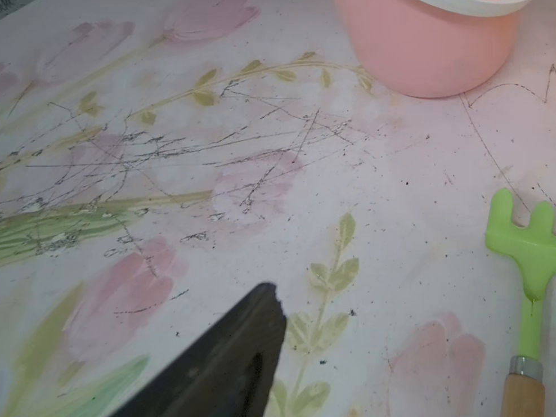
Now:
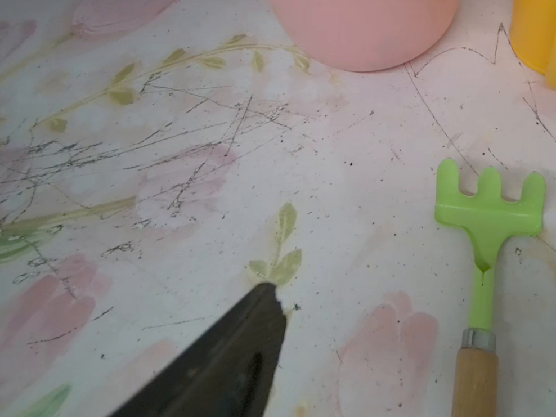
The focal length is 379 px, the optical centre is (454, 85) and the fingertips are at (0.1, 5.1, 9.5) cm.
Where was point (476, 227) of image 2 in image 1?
[525, 258]
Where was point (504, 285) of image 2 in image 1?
[551, 319]
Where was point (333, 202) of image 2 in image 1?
[390, 217]
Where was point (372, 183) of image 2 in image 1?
[426, 204]
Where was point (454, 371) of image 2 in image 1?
[501, 396]
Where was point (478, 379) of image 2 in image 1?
[526, 406]
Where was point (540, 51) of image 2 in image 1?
out of view
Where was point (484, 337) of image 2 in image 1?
[532, 366]
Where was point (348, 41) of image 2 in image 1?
[415, 69]
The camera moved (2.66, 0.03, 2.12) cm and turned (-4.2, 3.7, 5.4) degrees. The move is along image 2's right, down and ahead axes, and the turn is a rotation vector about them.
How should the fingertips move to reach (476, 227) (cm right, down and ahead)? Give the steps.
Match in image 1: (525, 258)
Lens distortion: small
Corrected for the turn = (525, 258) rotated by (4.2, -3.7, -5.4) degrees = (512, 218)
Parallax in x = 512 - 476 = 36 px
Pixels from centre = 512 - 454 = 58 px
Depth = (focal length * move right - pixels from centre * move ahead) / parallax = (379 * 2.66 - 58 * 2.12) / 36 = (1008.14 - 122.96) / 36 = 885.18 / 36 = 24.6 cm
Right of the camera ≈ 1.4 cm
Down from the camera ≈ 8.6 cm
Offset = (right, down, depth) - fingertips = (1.4, 8.6, 24.6) - (0.1, 5.1, 9.5) = (1.3, 3.5, 15.1) cm
Would the fingertips close on that exact spot? no
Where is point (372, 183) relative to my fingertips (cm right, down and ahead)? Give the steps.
Match in image 1: (426, 204)
Lens distortion: small
Corrected for the turn = (426, 204) rotated by (4.2, -3.7, -5.4) degrees = (412, 178)
Parallax in x = 412 - 372 = 40 px
Pixels from centre = 412 - 454 = -42 px
Depth = (focal length * move right - pixels from centre * move ahead) / parallax = (379 * 2.66 - (-42) * 2.12) / 40 = (1008.14 - (-89.04)) / 40 = 1097.18 / 40 = 27.4 cm
Right of the camera ≈ -6.0 cm
Down from the camera ≈ 6.7 cm
Offset = (right, down, depth) - fingertips = (-6.0, 6.7, 27.4) - (0.1, 5.1, 9.5) = (-6.1, 1.6, 17.9) cm
Would the fingertips close on that exact spot? no
